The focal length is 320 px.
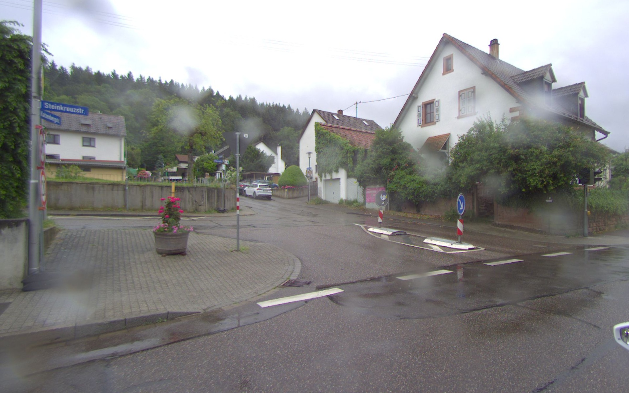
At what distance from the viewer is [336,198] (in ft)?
92.9

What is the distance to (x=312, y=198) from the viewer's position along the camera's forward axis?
1135 inches

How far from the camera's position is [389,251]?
13.0m

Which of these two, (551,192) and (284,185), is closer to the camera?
(551,192)

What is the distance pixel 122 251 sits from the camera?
7164 mm

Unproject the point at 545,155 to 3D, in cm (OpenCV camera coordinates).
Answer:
(937, -172, 1322)

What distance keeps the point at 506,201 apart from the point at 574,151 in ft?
12.4

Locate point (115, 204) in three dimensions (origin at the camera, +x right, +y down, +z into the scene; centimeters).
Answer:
(-941, 23, 1508)

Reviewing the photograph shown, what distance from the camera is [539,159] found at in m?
13.4

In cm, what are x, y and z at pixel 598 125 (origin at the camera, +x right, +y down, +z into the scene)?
(1950, -491, 2235)

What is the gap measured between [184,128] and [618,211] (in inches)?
1107

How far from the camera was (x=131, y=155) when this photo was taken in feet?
247

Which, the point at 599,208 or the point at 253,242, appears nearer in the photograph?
the point at 253,242

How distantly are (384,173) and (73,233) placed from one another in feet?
57.7

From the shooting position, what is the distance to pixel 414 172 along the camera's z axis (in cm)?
2095

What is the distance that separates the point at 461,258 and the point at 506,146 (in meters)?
6.96

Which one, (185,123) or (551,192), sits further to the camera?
(185,123)

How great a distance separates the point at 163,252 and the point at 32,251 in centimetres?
238

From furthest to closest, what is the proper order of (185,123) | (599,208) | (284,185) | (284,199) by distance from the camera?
(284,185) → (284,199) → (185,123) → (599,208)

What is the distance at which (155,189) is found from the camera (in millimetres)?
16020

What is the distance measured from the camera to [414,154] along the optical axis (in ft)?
71.5

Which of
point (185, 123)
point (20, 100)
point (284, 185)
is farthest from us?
point (284, 185)

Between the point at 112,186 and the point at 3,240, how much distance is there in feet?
36.5
